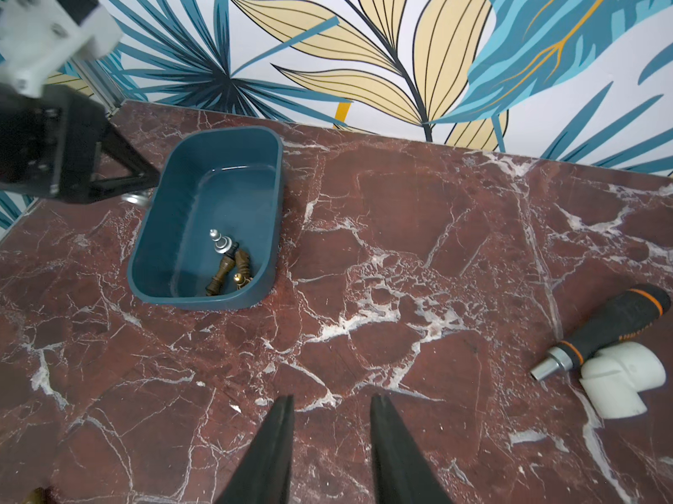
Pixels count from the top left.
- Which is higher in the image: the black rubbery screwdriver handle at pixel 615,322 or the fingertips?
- the black rubbery screwdriver handle at pixel 615,322
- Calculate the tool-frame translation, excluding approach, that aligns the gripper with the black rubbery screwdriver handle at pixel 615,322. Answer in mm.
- 277 mm to the right; 96 mm down
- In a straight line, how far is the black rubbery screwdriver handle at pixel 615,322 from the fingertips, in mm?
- 333 mm
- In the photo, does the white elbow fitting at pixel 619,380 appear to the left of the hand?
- no
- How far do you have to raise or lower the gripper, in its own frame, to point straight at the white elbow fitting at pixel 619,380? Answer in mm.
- 121 mm down
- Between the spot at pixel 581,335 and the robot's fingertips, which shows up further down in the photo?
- the robot's fingertips
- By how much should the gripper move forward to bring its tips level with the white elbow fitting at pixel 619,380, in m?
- 0.115 m
